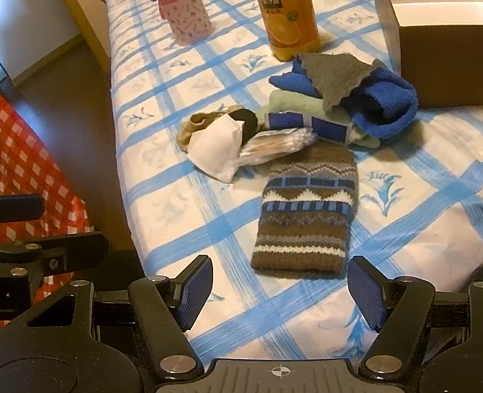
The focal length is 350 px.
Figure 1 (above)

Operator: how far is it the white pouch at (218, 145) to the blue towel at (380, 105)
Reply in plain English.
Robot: From the white pouch at (218, 145) to the blue towel at (380, 105) it is 191 mm.
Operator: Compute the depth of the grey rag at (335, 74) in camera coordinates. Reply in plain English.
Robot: The grey rag at (335, 74) appears at a camera distance of 362 mm.
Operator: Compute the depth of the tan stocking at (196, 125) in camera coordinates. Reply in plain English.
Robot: The distance between the camera and the tan stocking at (196, 125) comes out to 454 mm.
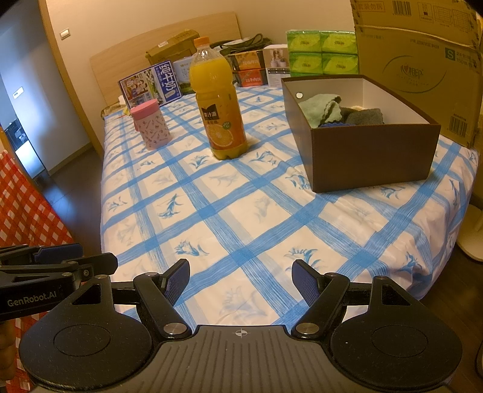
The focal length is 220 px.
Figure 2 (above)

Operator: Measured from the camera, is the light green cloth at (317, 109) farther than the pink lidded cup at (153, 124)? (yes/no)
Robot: no
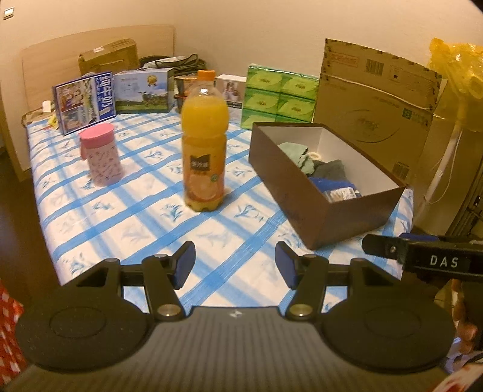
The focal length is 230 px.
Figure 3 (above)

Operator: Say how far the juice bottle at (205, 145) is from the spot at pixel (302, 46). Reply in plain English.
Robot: The actual distance between the juice bottle at (205, 145) and the spot at pixel (302, 46) is close to 1165 mm.
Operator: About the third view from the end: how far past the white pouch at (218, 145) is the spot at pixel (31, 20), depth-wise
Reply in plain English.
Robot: From the viewpoint, the spot at pixel (31, 20) is farther than the white pouch at (218, 145) by approximately 1981 mm.
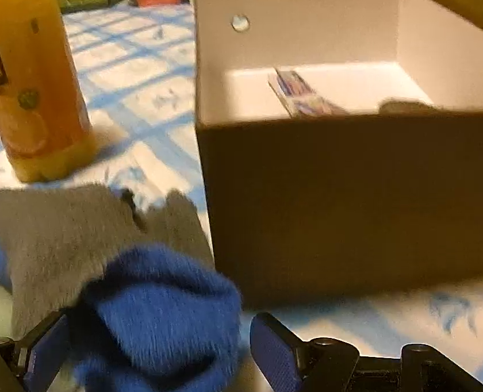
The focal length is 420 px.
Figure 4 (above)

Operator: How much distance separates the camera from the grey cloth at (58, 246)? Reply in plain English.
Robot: The estimated depth of the grey cloth at (58, 246) from the camera is 173 mm.
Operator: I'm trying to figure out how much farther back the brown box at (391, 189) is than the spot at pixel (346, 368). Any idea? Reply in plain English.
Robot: How much farther the brown box at (391, 189) is than the spot at pixel (346, 368) from the camera: 105 mm.
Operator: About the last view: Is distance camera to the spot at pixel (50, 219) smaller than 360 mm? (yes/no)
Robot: yes
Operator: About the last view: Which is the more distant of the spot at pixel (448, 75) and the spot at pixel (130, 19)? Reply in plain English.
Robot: Comparing the spot at pixel (130, 19) and the spot at pixel (448, 75), the more distant object is the spot at pixel (130, 19).
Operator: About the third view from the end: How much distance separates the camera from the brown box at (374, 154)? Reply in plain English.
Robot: Seen from the camera, the brown box at (374, 154) lies at a depth of 298 mm.
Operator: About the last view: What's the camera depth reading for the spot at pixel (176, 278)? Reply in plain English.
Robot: The estimated depth of the spot at pixel (176, 278) from the camera is 165 mm.
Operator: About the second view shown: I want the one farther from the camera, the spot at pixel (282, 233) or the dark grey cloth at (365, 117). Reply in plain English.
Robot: Depth comparison of the spot at pixel (282, 233) and the dark grey cloth at (365, 117): the farther is the dark grey cloth at (365, 117).
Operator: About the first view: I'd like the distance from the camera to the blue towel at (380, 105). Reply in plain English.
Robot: The z-distance from the camera to the blue towel at (380, 105) is 356 mm.
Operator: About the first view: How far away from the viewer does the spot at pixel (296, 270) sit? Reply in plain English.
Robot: The z-distance from the camera to the spot at pixel (296, 270) is 313 mm.
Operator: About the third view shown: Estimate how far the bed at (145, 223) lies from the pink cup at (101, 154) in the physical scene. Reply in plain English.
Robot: The Euclidean distance from the pink cup at (101, 154) to the bed at (145, 223) measures 204 mm.
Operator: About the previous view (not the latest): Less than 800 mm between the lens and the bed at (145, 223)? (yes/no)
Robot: yes
